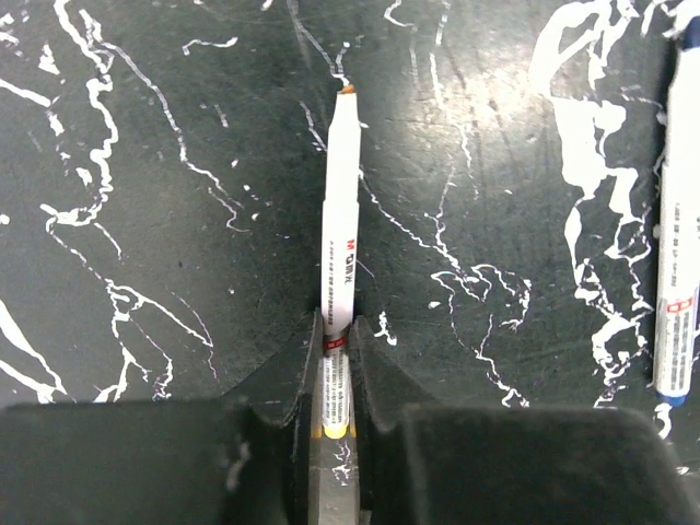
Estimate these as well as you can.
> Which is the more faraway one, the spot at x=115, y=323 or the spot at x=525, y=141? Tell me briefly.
The spot at x=115, y=323.
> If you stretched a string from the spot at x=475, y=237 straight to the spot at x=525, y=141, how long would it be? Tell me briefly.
Just about 1.2 inches.
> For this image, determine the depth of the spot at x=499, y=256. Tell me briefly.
Depth: 5.3 inches.
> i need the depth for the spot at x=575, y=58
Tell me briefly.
Estimated at 4.1 inches.
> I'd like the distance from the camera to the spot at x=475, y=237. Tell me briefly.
It's roughly 5.2 inches from the lens.
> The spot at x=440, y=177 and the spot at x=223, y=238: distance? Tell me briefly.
Roughly 2.6 inches in a straight line.
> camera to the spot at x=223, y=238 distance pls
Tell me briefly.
Roughly 5.2 inches from the viewpoint.
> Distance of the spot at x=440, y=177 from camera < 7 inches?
Yes
